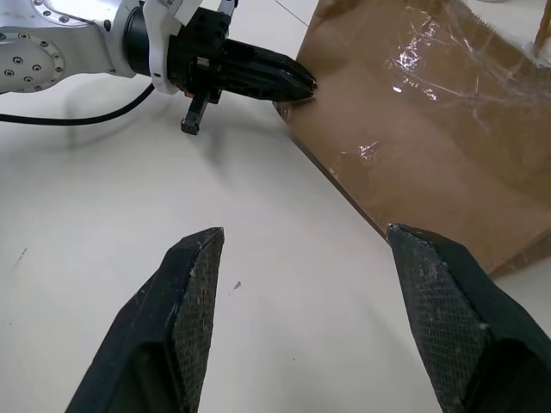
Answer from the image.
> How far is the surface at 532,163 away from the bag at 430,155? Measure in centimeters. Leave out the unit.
5.3
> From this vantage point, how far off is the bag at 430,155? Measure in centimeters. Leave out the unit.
21.3
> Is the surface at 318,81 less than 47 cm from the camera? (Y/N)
Y
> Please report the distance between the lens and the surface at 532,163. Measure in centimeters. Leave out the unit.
17.6
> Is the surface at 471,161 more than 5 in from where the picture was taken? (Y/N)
Y
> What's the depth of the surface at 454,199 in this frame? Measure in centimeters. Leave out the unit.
20.7
